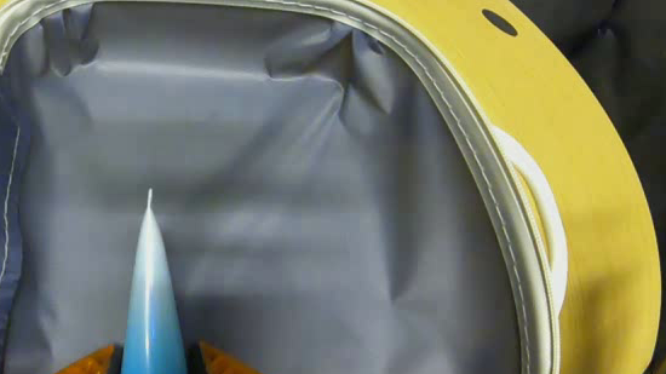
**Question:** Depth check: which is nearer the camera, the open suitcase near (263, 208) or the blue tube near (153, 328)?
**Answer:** It's the blue tube.

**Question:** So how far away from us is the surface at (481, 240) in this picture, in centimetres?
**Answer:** It's about 15.9 cm away.

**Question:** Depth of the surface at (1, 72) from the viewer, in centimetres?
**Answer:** Close to 10.1 cm.

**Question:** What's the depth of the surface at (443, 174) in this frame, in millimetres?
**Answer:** Somewhere near 177 mm.

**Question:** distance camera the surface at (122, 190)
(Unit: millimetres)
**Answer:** Roughly 152 mm.

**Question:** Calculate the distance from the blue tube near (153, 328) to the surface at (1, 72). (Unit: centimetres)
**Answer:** approx 12.8 cm

